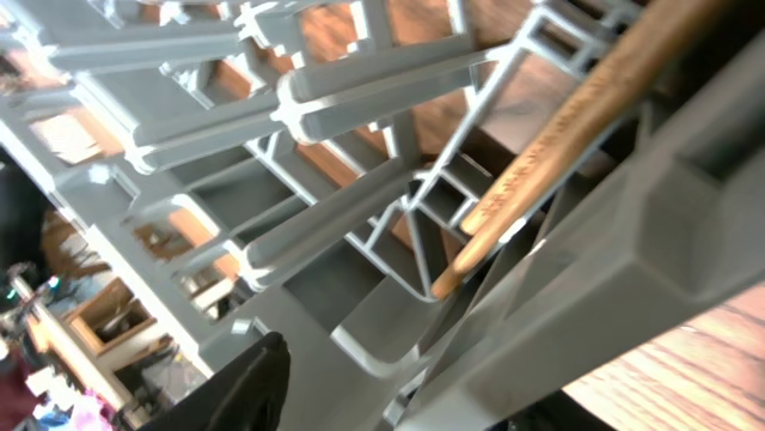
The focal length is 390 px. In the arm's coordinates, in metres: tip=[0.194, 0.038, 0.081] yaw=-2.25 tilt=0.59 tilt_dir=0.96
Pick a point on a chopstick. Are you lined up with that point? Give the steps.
Chopstick: pixel (562, 132)
Going straight down, the gripper lands at: (474, 246)
Error right in the image ≈ 0.020 m
Error up in the image ≈ 0.044 m
Image right, in the arm's axes = (cos(yaw), sin(yaw)) = (cos(-2.25), sin(-2.25)) = (-0.628, -0.778)
Image up, in the arm's axes = (-sin(yaw), cos(yaw)) = (0.778, -0.628)
Move = error right × image right + error up × image up = 0.020 × (-0.628, -0.778) + 0.044 × (0.778, -0.628) = (0.022, -0.043) m
Target = tip + move = (0.194, 0.038) + (0.022, -0.043) = (0.216, -0.005) m
Length of the move = √(0.022² + (-0.043)²) = 0.048 m
Lined up (within 0.02 m)? 0.048 ≥ 0.02, so no
